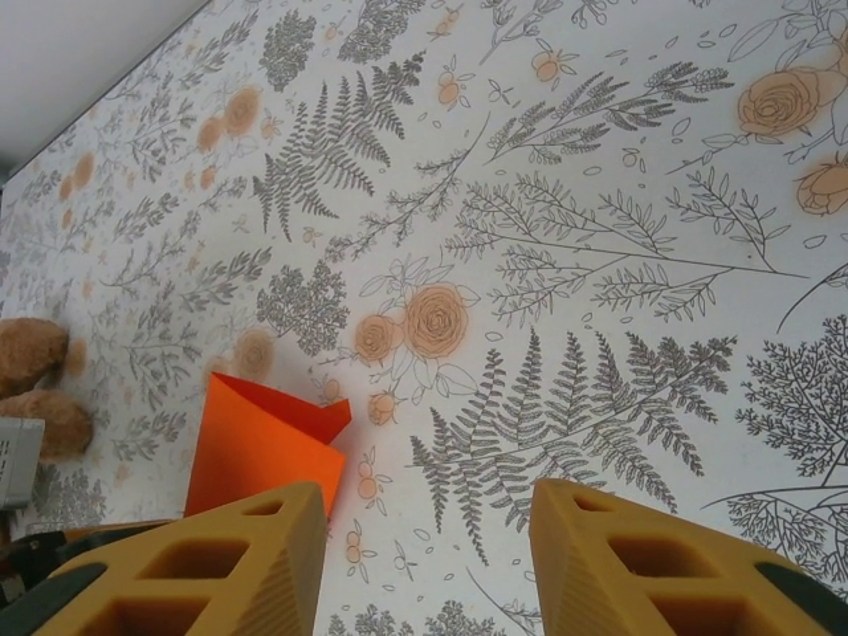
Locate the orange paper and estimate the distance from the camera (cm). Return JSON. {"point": [266, 444], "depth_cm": 28.3}
